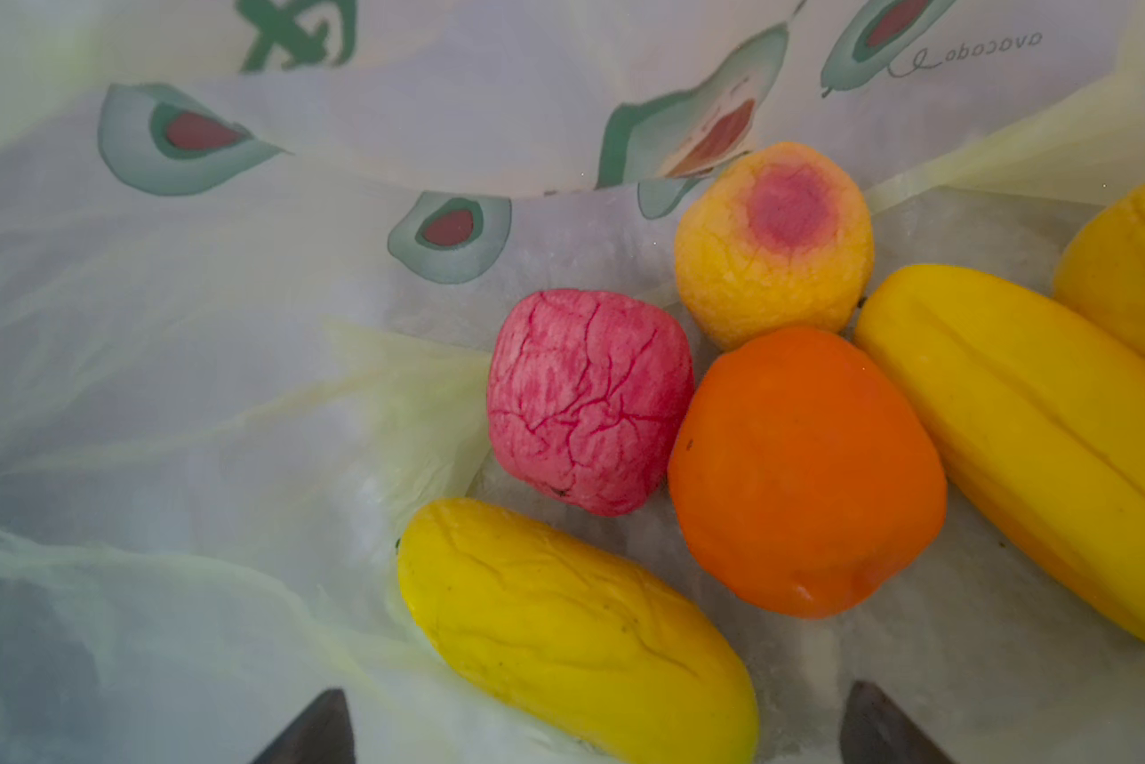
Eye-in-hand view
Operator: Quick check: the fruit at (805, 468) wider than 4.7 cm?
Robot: yes
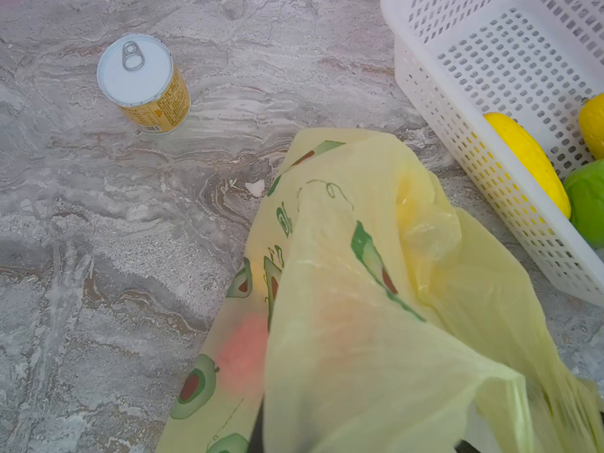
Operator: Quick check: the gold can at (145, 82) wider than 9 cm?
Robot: no
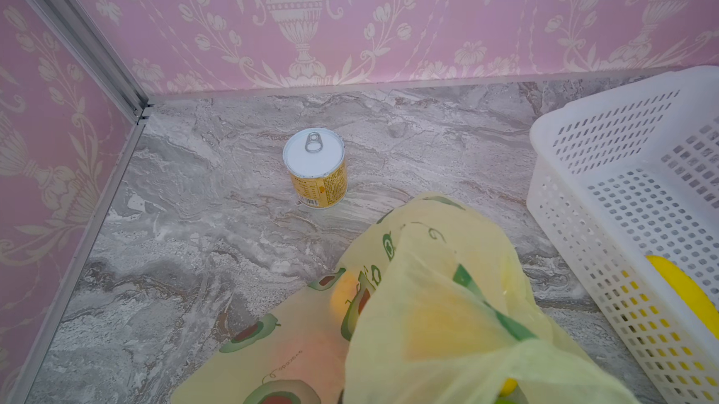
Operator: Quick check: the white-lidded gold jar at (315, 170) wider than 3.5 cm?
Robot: yes
